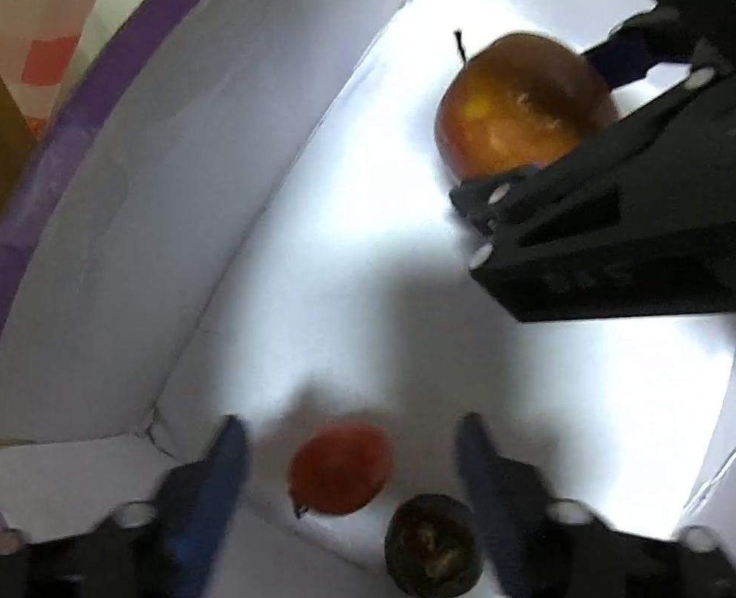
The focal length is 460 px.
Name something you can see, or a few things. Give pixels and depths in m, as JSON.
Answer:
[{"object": "red tomato", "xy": [338, 469], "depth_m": 0.151}, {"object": "dark shrivelled fruit", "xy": [434, 544], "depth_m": 0.143}, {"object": "apple", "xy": [519, 105], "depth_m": 0.137}]

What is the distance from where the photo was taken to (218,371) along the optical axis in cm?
18.1

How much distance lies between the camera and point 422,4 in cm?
21.7

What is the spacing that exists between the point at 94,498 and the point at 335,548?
0.096m

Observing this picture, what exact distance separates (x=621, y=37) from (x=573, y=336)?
0.121 m

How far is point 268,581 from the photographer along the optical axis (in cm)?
13.2

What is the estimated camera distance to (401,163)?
0.198 m

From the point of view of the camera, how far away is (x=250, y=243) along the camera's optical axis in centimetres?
19.1

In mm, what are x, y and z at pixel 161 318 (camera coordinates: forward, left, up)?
(153, 74, -7)

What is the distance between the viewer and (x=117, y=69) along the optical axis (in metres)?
0.090

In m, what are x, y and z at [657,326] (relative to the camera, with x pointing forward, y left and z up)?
(0.180, -0.132, -0.012)

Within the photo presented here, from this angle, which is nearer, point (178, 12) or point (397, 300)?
point (178, 12)

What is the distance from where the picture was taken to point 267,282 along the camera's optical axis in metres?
0.188

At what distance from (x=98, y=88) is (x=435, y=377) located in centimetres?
15.2

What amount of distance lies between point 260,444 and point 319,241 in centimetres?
8.7

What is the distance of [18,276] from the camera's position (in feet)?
0.274

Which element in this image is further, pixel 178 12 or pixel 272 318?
pixel 272 318
